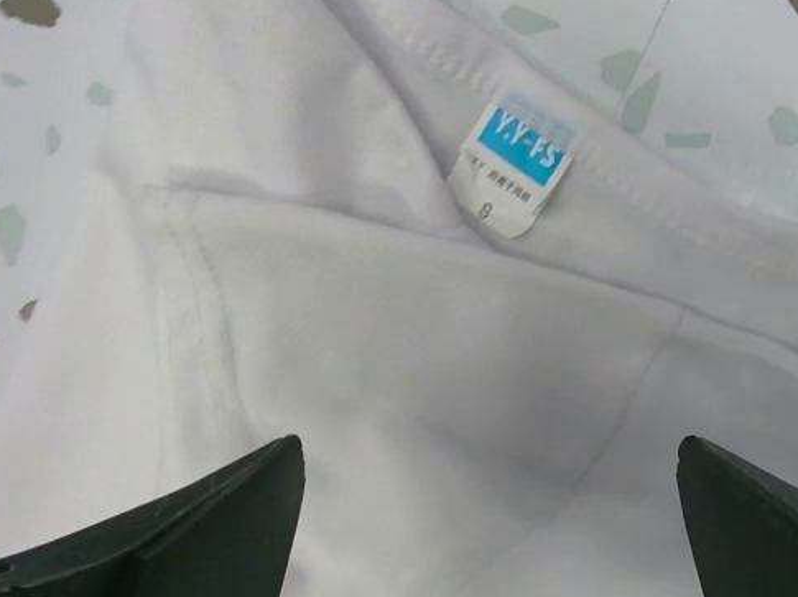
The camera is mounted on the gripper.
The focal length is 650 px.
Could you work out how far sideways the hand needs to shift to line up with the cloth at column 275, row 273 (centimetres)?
Left: 6.0 centimetres.
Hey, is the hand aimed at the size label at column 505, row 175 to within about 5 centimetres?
Yes.
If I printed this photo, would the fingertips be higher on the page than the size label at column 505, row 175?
No.
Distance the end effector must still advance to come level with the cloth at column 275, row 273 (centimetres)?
About 5.4 centimetres.
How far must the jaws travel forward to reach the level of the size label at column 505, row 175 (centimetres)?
About 5.9 centimetres.
